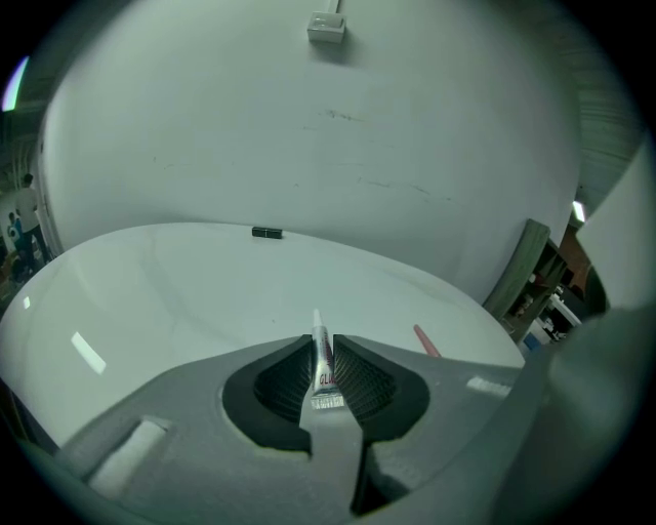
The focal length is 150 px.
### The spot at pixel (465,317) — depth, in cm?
21 cm

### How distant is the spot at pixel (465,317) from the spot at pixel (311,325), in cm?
27 cm

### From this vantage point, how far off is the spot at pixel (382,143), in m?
0.33 m

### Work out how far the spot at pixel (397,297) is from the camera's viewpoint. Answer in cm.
24 cm

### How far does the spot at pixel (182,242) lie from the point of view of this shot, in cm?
29 cm

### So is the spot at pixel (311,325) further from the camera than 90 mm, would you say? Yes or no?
yes

